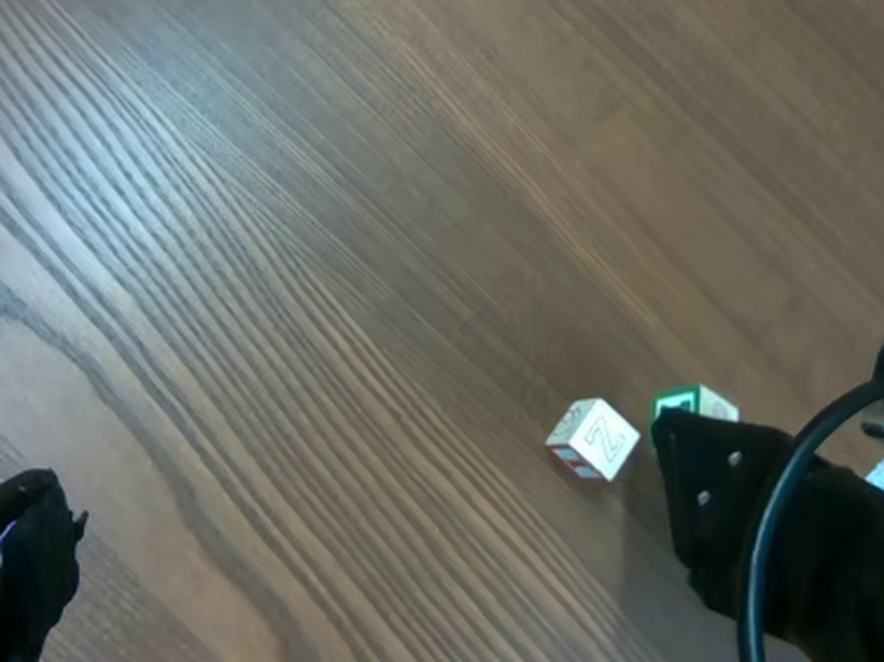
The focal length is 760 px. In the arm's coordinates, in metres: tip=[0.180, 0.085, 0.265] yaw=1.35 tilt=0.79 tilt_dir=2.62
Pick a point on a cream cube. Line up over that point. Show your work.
Cream cube: pixel (591, 439)
Spot straight below the gripper: (261, 475)
Offset right in the image ≈ 0.158 m
Offset up in the image ≈ 0.019 m
Image right, in the arm's axes = (cos(yaw), sin(yaw)) = (cos(1.35), sin(1.35)) = (0.219, 0.976)
Image up, in the arm's axes = (-sin(yaw), cos(yaw)) = (-0.976, 0.219)
Move = offset right × image right + offset up × image up = 0.158 × (0.219, 0.976) + 0.019 × (-0.976, 0.219) = (0.016, 0.158) m
New position = tip + move = (0.180, 0.085) + (0.016, 0.158) = (0.196, 0.243) m
Length of the move = √(0.016² + 0.158²) = 0.159 m
Lined up before moving (within 0.02 m)? 0.159 ≥ 0.02, so no
